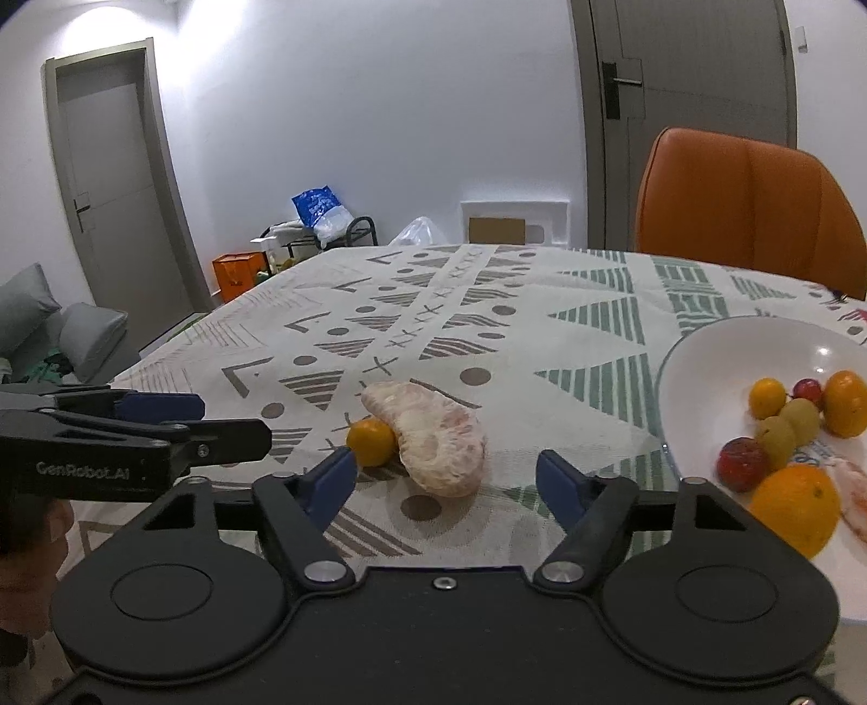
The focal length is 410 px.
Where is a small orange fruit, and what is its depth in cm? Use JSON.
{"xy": [370, 434], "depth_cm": 19.1}
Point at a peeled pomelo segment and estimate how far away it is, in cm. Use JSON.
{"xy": [434, 440], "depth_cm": 18.1}
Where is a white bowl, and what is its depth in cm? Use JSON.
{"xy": [705, 364], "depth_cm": 18.6}
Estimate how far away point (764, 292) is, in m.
0.299
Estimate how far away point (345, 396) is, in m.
0.249
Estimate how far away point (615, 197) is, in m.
1.383
